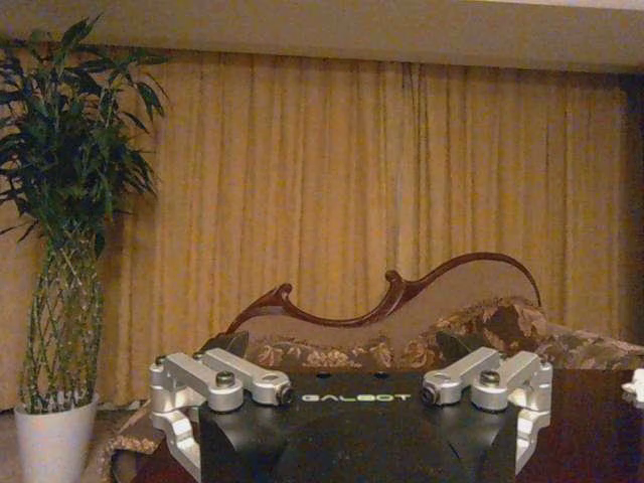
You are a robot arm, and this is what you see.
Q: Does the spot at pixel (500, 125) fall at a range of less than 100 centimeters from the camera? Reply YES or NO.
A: NO.
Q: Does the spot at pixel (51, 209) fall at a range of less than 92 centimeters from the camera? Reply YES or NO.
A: NO.
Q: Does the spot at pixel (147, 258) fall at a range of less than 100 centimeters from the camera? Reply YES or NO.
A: NO.
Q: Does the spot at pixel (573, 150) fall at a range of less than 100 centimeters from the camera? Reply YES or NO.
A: NO.
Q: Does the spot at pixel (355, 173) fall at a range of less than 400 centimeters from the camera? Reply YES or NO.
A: YES.
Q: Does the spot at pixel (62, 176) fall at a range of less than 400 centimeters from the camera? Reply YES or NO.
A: YES.
